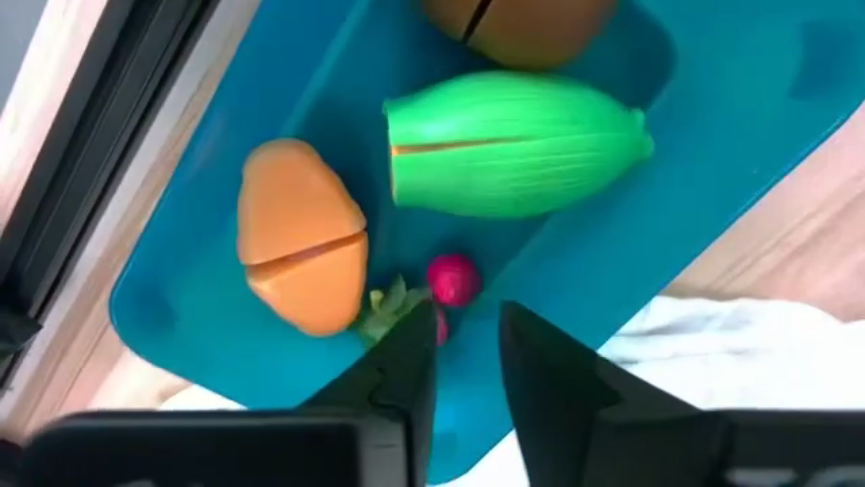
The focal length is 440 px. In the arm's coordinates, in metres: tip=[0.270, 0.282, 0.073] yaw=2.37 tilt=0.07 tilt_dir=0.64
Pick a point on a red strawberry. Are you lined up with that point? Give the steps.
Red strawberry: at (453, 276)
Spot straight below the gripper: (461, 212)
Error right in the picture ≈ -0.004 m
Error up in the picture ≈ -0.025 m
Picture right, in the arm's axes = (cos(yaw), sin(yaw)) = (cos(2.37), sin(2.37)) = (-0.717, 0.697)
Picture up, in the arm's axes = (-sin(yaw), cos(yaw)) = (-0.697, -0.717)
Move = error right × picture right + error up × picture up = -0.004 × (-0.717, 0.697) + (-0.025) × (-0.697, -0.717) = (0.020, 0.015) m
New position = tip + move = (0.270, 0.282) + (0.020, 0.015) = (0.290, 0.297) m
Length of the move = √(0.020² + 0.015²) = 0.025 m
Lined up (within 0.02 m)? 0.025 ≥ 0.02, so no
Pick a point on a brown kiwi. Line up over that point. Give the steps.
Brown kiwi: at (514, 27)
Spot straight below the gripper: (461, 212)
Error right in the picture ≈ 0.011 m
Error up in the picture ≈ 0.068 m
Picture right, in the arm's axes = (cos(yaw), sin(yaw)) = (cos(2.37), sin(2.37)) = (-0.717, 0.697)
Picture up, in the arm's axes = (-sin(yaw), cos(yaw)) = (-0.697, -0.717)
Move = error right × picture right + error up × picture up = 0.011 × (-0.717, 0.697) + 0.068 × (-0.697, -0.717) = (-0.055, -0.041) m
New position = tip + move = (0.270, 0.282) + (-0.055, -0.041) = (0.215, 0.241) m
Length of the move = √((-0.055)² + (-0.041)²) = 0.069 m
Lined up before moving (within 0.02 m)? 0.069 ≥ 0.02, so no
